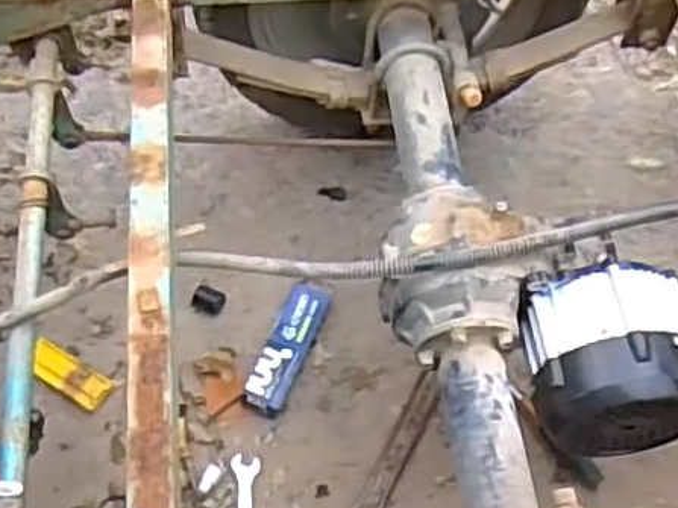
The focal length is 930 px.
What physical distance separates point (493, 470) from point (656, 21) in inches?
20.00

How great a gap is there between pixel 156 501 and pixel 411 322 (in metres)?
0.287

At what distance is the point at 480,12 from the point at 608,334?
52.7 centimetres

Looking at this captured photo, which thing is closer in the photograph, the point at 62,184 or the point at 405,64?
the point at 405,64

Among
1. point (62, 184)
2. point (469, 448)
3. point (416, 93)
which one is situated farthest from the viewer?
point (62, 184)

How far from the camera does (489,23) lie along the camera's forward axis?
107.8 cm

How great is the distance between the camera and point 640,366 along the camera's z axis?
27.72 inches

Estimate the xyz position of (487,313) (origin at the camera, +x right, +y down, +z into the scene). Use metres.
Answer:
(0.120, 0.048, 0.751)

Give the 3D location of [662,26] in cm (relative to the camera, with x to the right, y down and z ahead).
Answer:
(32.5, -22.8, 94.3)

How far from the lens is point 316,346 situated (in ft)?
3.357

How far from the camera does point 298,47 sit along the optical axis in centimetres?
106.2

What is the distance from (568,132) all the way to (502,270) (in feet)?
1.611

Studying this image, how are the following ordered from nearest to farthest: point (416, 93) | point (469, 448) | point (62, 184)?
point (469, 448), point (416, 93), point (62, 184)

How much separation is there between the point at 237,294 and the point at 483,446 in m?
0.421

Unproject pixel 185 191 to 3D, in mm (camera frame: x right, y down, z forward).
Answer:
(-182, -73, 1104)

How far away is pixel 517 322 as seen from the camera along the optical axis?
77.7cm

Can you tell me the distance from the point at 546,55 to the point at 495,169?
187 millimetres

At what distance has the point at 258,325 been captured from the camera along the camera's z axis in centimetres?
103.1

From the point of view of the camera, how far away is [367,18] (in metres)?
0.987

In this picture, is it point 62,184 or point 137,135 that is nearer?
point 137,135

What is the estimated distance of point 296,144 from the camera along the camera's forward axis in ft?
3.839

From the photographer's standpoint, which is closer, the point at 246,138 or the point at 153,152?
the point at 153,152

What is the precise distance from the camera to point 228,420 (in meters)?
0.978
